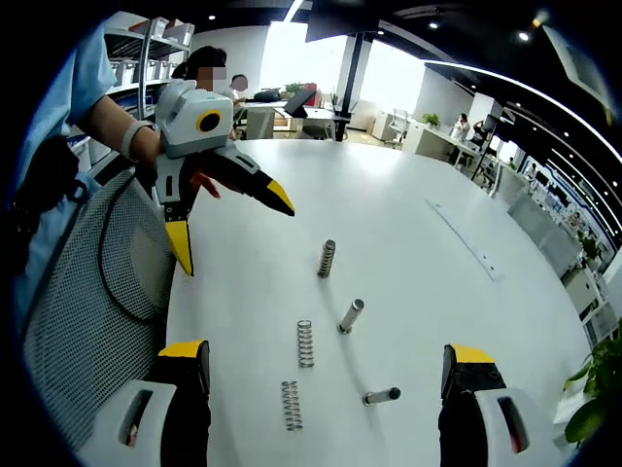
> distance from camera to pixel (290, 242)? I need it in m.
roughly 0.314 meters
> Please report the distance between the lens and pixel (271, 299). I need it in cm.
roughly 24.0 centimeters
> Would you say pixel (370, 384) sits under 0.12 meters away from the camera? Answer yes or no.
no
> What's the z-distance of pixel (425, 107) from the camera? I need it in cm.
roughly 351.9 centimeters
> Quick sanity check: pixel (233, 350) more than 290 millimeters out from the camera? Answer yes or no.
no
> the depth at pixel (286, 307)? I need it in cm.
roughly 23.6 centimeters
